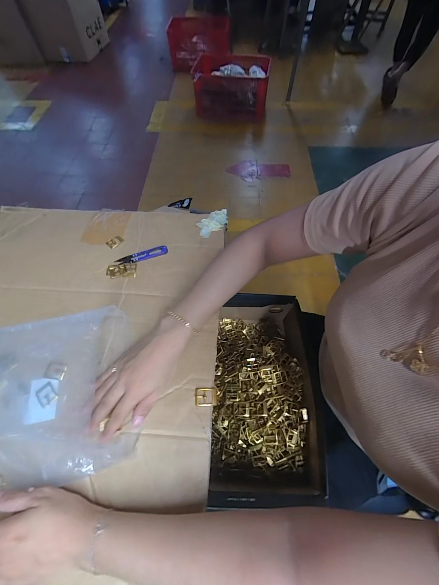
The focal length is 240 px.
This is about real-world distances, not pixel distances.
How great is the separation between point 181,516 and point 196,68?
2453 millimetres

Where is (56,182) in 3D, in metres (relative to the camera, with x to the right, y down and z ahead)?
(-1.146, -0.773, 1.717)

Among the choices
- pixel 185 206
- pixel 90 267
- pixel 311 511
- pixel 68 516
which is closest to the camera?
pixel 311 511

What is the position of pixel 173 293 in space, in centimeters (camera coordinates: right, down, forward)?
(-8.2, 0.1, 44.0)

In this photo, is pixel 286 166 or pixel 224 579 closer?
pixel 224 579

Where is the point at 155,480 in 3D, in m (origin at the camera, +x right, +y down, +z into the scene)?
(-0.082, 0.239, 0.311)

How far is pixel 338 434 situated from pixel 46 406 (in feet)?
1.506

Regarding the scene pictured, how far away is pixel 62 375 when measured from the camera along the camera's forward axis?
1.206 feet

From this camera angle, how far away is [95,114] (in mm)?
2025

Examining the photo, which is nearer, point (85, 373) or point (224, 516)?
point (224, 516)

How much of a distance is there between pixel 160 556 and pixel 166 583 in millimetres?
20

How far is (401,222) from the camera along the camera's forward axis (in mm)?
228

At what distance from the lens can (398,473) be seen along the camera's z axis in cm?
22.6

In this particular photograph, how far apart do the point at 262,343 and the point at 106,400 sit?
0.332 metres

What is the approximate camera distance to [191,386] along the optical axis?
363mm

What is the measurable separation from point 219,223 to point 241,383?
1.072ft

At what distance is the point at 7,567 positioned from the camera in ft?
0.792

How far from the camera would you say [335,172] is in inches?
67.88

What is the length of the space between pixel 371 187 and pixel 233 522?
0.356m

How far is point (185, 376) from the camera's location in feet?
1.214

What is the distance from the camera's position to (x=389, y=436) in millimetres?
225

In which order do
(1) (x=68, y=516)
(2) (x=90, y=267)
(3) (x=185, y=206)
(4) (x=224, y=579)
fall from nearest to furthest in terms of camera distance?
(4) (x=224, y=579), (1) (x=68, y=516), (2) (x=90, y=267), (3) (x=185, y=206)

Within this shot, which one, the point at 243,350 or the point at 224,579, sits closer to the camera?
the point at 224,579
